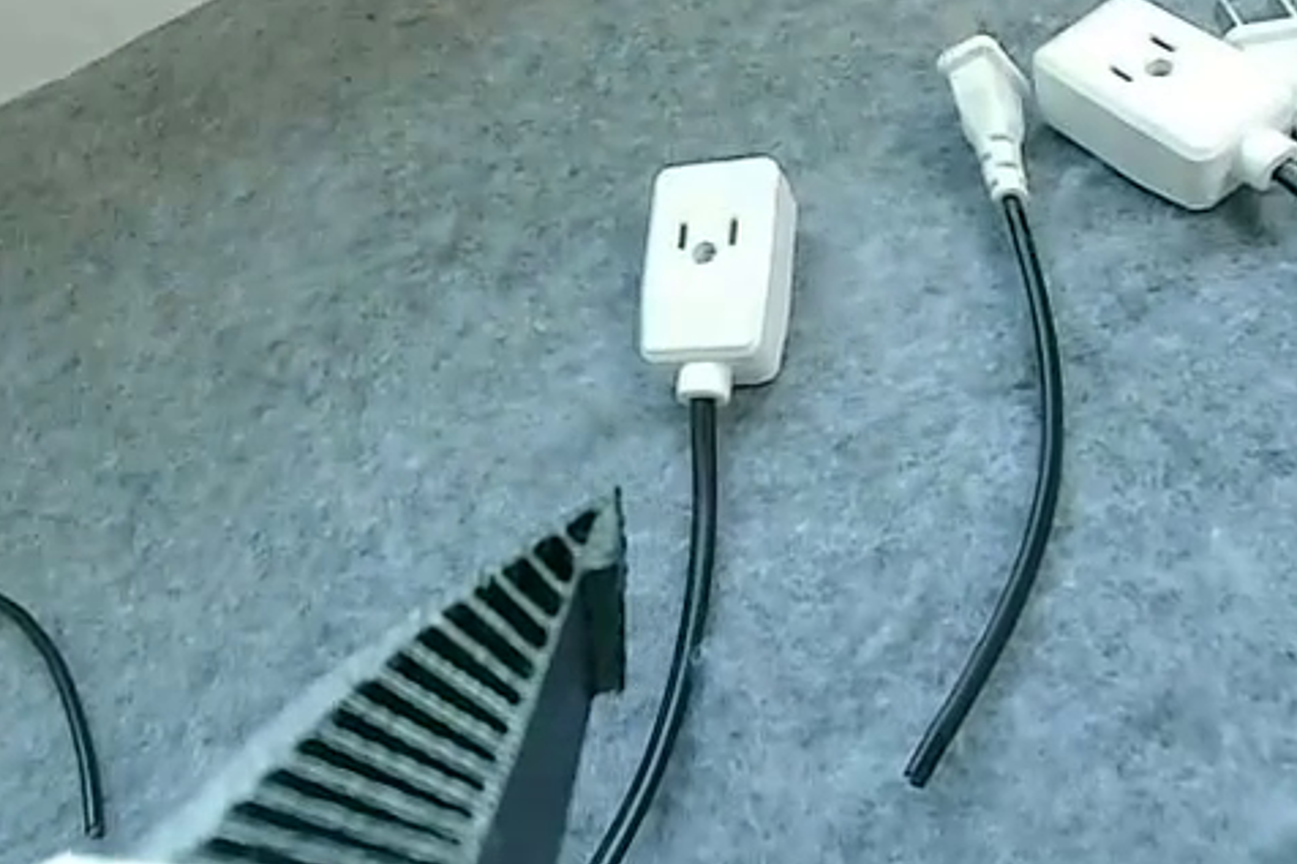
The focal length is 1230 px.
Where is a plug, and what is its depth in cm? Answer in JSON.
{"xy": [1151, 94], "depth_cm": 25.3}
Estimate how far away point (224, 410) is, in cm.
31.0
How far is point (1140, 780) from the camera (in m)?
0.201
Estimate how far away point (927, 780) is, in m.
0.207
